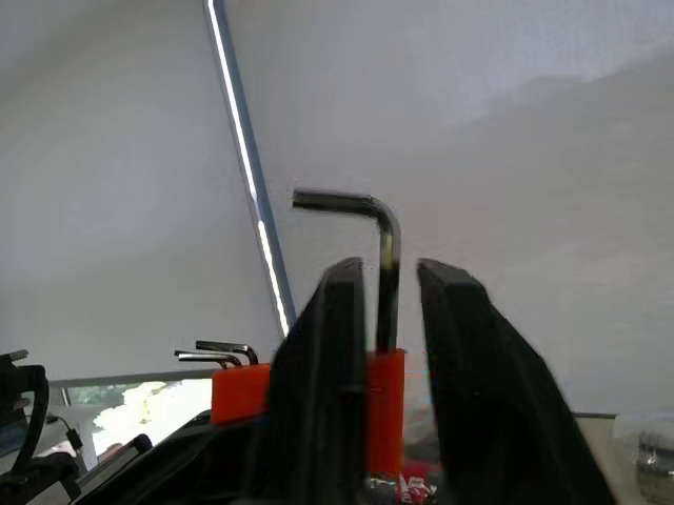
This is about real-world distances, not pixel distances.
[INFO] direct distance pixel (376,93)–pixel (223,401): 23.0 inches
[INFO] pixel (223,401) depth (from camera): 4.3 inches
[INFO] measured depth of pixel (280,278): 31.0 inches
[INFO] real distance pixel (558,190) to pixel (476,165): 4.2 inches
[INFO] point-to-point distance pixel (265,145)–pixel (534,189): 17.5 inches
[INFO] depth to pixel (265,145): 29.1 inches
